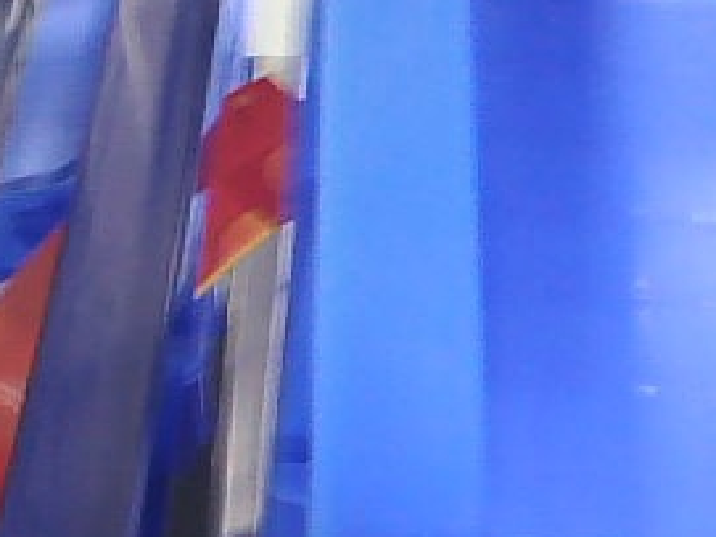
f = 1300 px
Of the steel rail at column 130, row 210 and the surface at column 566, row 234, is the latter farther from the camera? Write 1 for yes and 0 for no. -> 0
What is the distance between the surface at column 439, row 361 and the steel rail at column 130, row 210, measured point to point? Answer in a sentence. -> A straight line from the surface at column 439, row 361 to the steel rail at column 130, row 210 would be 31.2 centimeters long.
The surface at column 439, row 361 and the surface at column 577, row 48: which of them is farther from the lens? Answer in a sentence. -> For the surface at column 439, row 361 versus the surface at column 577, row 48, the deeper object is the surface at column 577, row 48.
